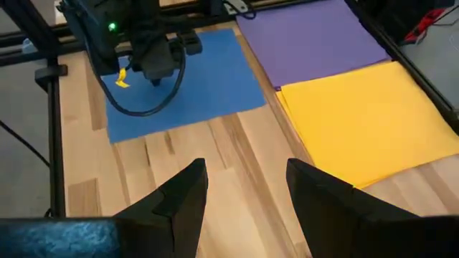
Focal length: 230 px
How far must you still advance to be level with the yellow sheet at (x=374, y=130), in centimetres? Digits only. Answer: 33.3
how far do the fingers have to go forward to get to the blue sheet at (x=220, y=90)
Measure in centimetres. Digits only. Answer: 38.8
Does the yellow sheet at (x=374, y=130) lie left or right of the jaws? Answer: right
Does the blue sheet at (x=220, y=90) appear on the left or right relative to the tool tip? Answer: left
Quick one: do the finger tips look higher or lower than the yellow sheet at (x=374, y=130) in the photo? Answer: lower
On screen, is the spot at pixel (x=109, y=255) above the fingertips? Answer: no
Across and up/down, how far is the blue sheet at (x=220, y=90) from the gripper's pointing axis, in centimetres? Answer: 3.0 left, 3.8 down
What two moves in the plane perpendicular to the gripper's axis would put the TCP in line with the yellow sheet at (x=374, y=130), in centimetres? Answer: 27.5 right, 10.5 down
